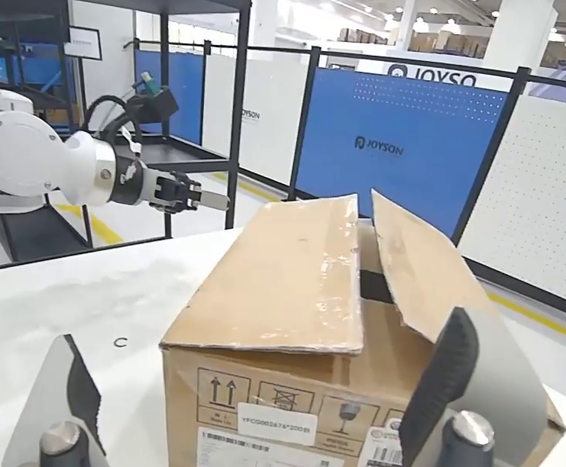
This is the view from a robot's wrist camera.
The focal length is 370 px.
Question: From where this photo was taken, how far away is the spot at pixel (x=115, y=408) in centimetres?
Answer: 34 cm.

Question: If you stretched a string from the spot at pixel (x=471, y=257) straight to the spot at pixel (x=303, y=165), how long would it be in centimetres?
Answer: 157 cm.

Question: What's the camera depth reading for the spot at pixel (x=402, y=161) in centimetres?
Answer: 270 cm.

Question: Let me know the depth of the spot at pixel (x=108, y=149). Answer in centimetres.
Answer: 42 cm.

Question: From where the camera stands, is the spot at pixel (x=471, y=257) or the spot at pixel (x=303, y=165) closer?
Answer: The spot at pixel (x=471, y=257).

Question: How far from the camera would you say the spot at pixel (x=503, y=243) is in centimetres?
Answer: 229 cm.

Question: Depth reading at the spot at pixel (x=483, y=203) in centimetres?
Answer: 235 cm.

Question: Distance from the spot at pixel (x=115, y=408) to the spot at pixel (x=402, y=161) in centimetres?
Answer: 265 cm.

